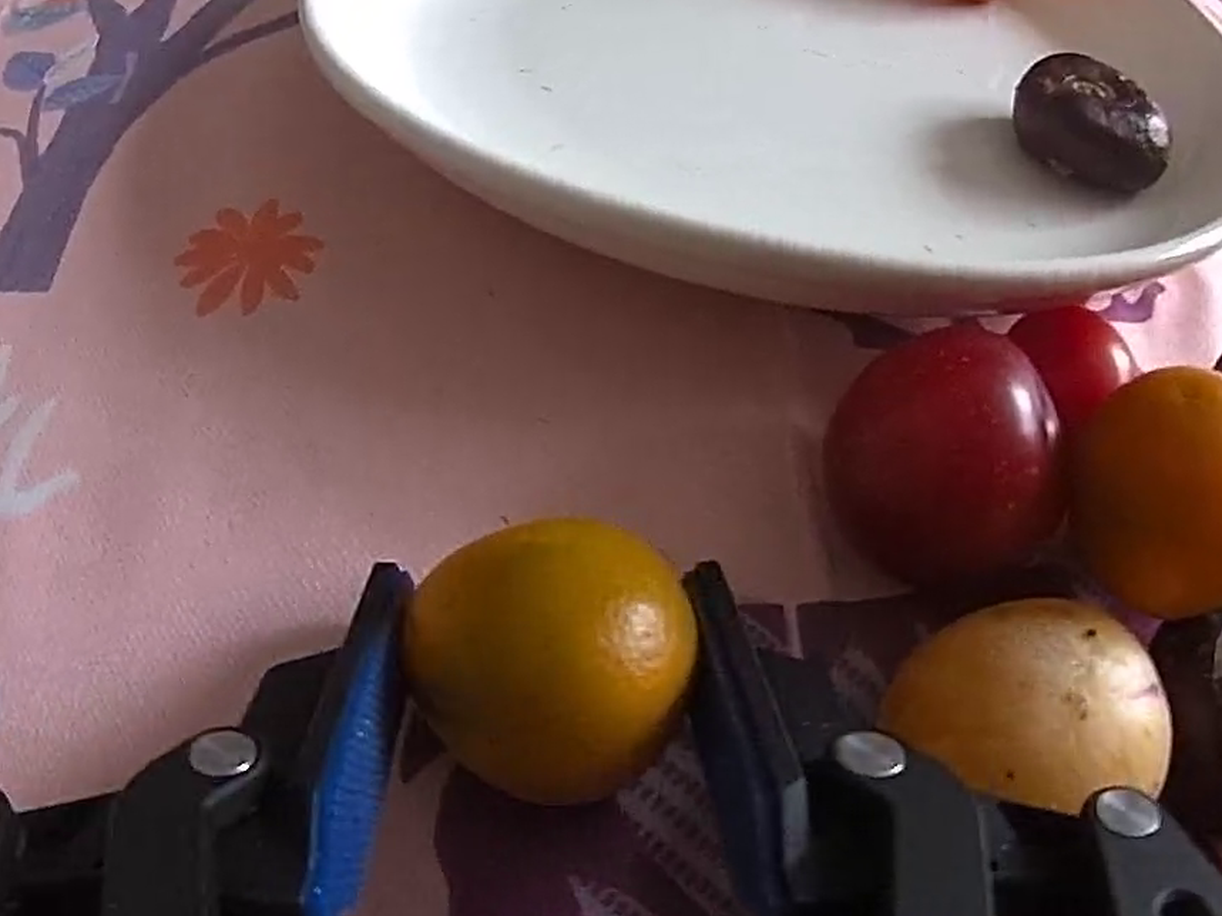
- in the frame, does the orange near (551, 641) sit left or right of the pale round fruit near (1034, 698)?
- Left
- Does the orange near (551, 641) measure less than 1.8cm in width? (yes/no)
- No
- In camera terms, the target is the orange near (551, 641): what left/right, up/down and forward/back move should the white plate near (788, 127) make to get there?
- Left: 5.7cm; down: 8.8cm; back: 9.9cm
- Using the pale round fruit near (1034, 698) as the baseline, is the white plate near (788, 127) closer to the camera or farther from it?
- Farther
